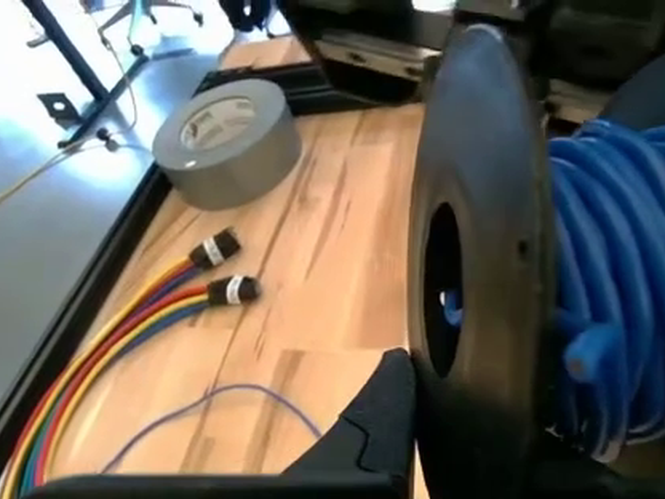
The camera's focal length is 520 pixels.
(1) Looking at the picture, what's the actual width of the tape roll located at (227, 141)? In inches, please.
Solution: 4.9 in
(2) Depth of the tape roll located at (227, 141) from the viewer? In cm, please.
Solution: 46.8 cm
